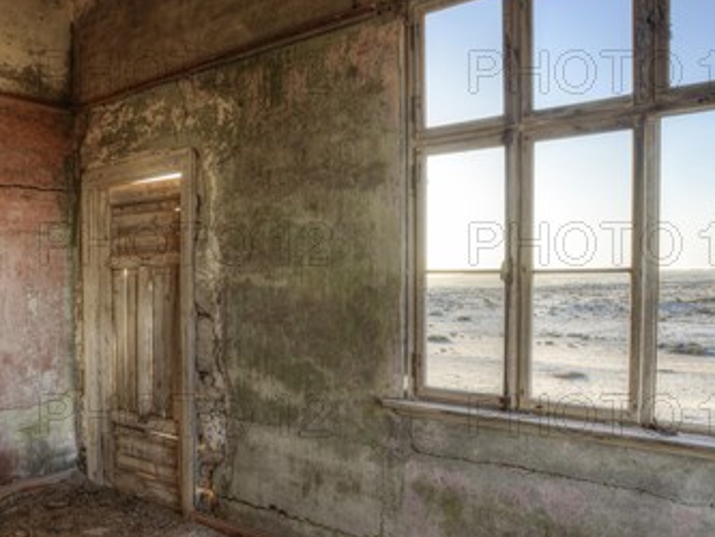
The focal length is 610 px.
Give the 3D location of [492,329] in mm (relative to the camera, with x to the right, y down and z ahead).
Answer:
(611, 296, 3016)

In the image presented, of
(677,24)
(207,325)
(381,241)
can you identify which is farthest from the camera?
(207,325)

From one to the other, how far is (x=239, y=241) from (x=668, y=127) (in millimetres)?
2198

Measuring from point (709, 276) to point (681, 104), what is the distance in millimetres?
670

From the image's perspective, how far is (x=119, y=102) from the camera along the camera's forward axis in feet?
14.2

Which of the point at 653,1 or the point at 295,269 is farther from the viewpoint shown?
the point at 295,269

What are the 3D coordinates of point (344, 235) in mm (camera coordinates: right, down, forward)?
(-89, -172, 3298)

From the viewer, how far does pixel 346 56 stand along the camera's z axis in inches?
131

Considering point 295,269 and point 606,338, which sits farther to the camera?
point 295,269

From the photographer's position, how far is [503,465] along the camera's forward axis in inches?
113

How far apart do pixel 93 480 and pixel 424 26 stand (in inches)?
155

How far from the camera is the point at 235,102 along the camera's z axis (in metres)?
3.71

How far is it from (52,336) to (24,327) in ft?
0.78

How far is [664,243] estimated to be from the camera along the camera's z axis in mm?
2663

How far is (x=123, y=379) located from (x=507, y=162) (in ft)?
10.2

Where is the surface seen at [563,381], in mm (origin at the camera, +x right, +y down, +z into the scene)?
(878, 505, 2860)

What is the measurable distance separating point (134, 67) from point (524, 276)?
3067 millimetres

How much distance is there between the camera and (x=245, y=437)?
366cm

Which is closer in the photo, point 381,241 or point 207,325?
point 381,241

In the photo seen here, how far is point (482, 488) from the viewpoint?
115 inches

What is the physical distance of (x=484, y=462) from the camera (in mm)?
2920

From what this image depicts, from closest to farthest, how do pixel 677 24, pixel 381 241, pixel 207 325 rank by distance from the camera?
pixel 677 24 → pixel 381 241 → pixel 207 325

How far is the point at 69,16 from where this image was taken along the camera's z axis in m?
4.69
